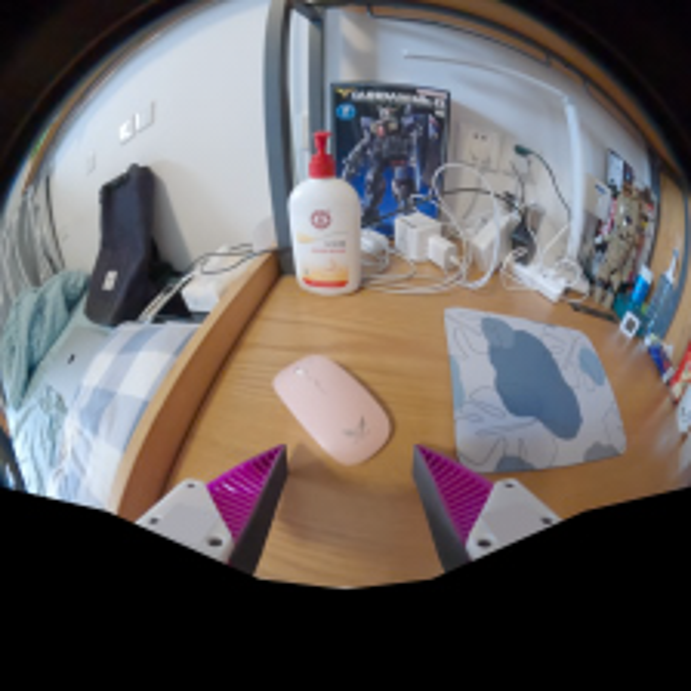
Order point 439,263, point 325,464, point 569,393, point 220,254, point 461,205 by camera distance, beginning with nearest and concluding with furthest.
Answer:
point 325,464 → point 569,393 → point 439,263 → point 461,205 → point 220,254

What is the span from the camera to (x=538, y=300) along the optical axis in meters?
0.352

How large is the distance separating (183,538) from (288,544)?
0.127m

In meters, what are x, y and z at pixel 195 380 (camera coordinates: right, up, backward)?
(-0.146, -0.035, -0.231)

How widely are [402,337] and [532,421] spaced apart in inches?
6.70

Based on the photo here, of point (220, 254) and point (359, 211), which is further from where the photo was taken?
point (220, 254)

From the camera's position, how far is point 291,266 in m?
0.378

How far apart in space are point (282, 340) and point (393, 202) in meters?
0.313

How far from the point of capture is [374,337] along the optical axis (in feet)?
0.978

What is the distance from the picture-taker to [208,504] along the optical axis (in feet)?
0.267

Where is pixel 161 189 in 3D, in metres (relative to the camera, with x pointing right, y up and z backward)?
(-0.505, 0.425, -0.507)

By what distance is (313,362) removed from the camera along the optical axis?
25.8cm

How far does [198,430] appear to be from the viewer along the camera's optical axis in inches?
8.60

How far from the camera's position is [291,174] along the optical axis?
0.288 meters

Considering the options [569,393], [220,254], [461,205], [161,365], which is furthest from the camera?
[220,254]

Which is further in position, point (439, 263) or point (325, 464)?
point (439, 263)

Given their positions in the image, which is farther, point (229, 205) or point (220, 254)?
point (229, 205)

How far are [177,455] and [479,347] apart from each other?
335 millimetres

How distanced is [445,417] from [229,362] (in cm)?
22.8

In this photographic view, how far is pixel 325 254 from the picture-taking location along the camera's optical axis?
0.997 ft

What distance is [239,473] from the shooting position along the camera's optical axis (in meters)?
0.113

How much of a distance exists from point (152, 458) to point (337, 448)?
0.159 m

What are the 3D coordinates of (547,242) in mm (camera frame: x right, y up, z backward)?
(457, 233, -447)
